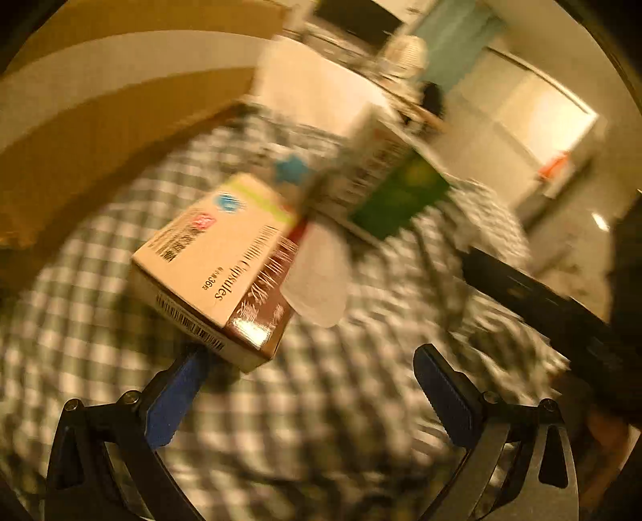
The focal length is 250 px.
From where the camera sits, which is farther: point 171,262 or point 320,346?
point 320,346

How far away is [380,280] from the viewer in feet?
0.703

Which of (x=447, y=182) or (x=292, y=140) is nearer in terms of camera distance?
(x=447, y=182)

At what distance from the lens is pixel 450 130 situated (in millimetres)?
2028

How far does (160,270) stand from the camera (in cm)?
8.7

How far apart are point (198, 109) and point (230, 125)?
0.266ft

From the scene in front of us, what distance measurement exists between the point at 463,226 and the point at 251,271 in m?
0.245

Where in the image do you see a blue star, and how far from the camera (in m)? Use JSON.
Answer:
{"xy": [291, 170], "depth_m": 0.170}

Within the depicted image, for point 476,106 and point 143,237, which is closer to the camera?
point 143,237

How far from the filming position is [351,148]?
0.505 ft

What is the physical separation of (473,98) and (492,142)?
63.5 centimetres

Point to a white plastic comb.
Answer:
(317, 273)

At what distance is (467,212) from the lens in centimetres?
25.4

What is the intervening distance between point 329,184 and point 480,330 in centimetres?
19.9

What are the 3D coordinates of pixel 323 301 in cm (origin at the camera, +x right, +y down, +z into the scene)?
(0.8, 1.8, 16.8)

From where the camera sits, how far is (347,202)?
193 mm

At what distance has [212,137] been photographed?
195 millimetres

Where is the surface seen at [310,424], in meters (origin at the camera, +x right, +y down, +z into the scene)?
(-0.001, 0.082, 0.117)

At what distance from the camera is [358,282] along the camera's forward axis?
7.75 inches
